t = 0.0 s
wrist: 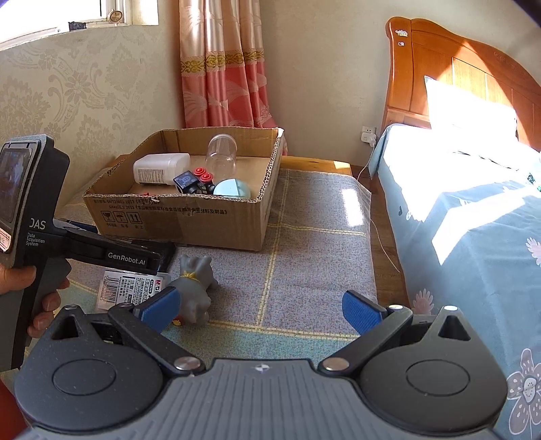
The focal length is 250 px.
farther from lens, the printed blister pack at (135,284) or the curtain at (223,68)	the curtain
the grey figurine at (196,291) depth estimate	8.7in
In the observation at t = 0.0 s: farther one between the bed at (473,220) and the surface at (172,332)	the bed at (473,220)
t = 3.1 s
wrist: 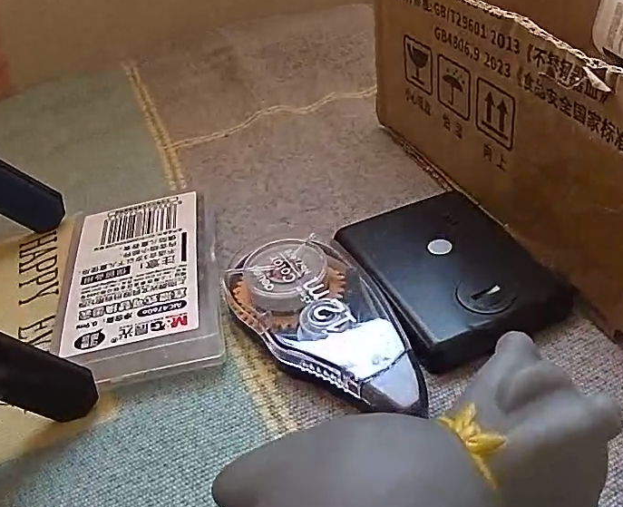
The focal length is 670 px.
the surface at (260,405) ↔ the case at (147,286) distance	2.3in
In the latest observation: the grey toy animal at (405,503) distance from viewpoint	4.0in
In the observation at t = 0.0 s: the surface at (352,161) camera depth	58.3in
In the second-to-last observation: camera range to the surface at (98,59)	15.6in
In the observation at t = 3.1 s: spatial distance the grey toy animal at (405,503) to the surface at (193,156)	8.9in
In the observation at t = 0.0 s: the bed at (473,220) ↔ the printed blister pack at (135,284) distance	30.3in
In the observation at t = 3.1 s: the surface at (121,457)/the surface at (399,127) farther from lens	the surface at (399,127)
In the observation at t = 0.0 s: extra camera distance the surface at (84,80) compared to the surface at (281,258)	3.1in
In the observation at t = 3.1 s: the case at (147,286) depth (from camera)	8.4in
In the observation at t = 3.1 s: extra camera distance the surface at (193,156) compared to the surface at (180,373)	4.1in
